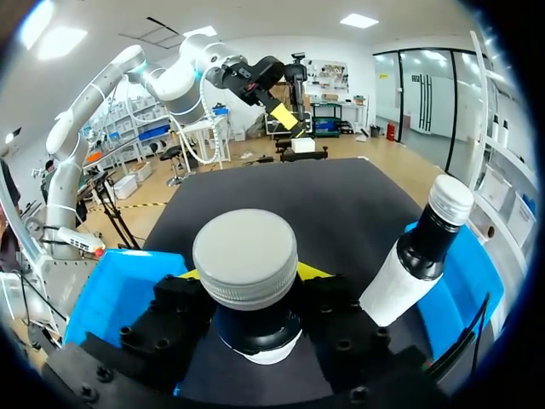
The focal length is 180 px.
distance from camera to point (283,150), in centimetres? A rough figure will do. Approximately 268cm.
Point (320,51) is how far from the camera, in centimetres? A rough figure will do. It's about 296cm away.
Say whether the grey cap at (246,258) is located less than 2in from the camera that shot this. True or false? false
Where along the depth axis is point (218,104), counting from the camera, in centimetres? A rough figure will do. Around 331cm.
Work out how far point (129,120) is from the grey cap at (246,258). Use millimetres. The distance is about 4780mm.
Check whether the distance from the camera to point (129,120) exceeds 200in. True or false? false
